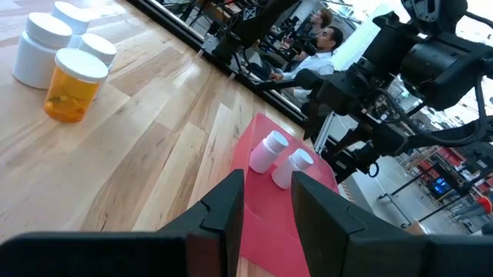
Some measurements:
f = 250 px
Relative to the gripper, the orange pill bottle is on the left.
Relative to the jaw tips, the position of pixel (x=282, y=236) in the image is lower.
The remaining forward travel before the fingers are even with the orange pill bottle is 5.9 in.
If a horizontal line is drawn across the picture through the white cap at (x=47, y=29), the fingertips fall below it.
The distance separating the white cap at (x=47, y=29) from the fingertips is 11.0 in.
